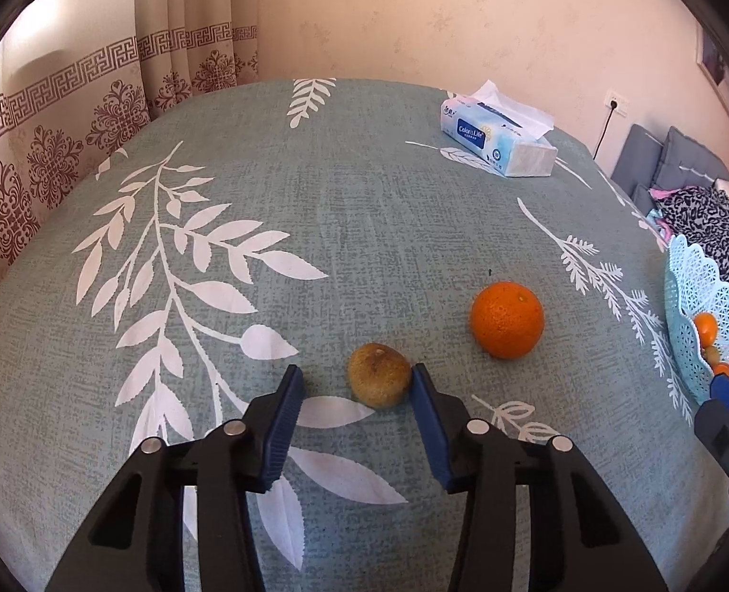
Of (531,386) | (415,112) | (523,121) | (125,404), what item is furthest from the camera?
(415,112)

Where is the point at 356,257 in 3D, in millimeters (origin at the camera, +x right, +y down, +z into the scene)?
(-5, -23, 174)

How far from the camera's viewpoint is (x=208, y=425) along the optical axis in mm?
106

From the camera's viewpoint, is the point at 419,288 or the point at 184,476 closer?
the point at 184,476

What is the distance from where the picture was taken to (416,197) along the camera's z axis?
0.22 metres

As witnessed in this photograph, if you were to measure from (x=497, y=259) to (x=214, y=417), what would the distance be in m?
0.19

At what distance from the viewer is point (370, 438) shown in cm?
11.3

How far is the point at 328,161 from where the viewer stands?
237 millimetres

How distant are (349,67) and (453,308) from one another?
1018mm

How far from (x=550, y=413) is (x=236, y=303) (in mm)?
178

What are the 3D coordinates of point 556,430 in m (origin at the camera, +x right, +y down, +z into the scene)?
(0.100, 0.069, 0.116)

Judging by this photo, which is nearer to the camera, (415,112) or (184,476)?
(184,476)

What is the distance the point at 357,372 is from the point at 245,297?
0.08m

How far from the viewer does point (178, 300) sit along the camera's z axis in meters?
0.14

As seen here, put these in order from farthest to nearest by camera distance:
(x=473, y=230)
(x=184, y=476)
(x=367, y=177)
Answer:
(x=367, y=177) → (x=473, y=230) → (x=184, y=476)

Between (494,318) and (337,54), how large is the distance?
1.05 m

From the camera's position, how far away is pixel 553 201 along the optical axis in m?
0.24

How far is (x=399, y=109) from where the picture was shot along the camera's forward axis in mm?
332

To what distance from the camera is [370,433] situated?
114 mm

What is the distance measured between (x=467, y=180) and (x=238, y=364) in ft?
0.77

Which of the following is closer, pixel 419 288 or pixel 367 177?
pixel 419 288

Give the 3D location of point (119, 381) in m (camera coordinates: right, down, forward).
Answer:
(-0.127, 0.045, 0.107)

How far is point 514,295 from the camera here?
0.421ft
